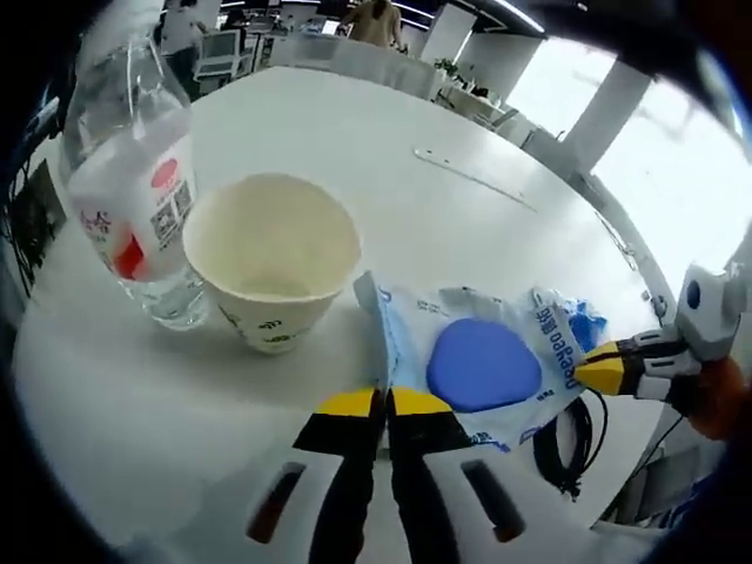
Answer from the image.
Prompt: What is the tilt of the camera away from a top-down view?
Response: 39 deg

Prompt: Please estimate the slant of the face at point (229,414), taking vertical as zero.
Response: 90 deg

